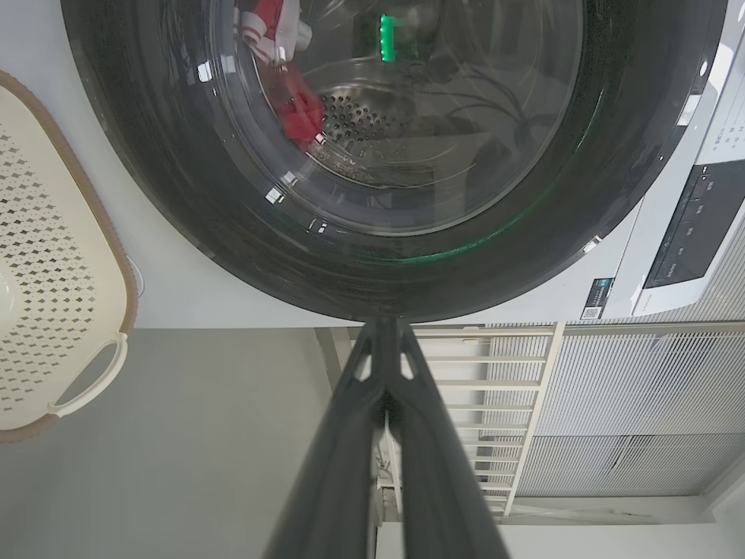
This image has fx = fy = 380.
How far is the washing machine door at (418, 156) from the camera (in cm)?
31.3
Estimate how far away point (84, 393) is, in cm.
35.0
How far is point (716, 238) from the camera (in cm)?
41.4
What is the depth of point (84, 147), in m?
0.373
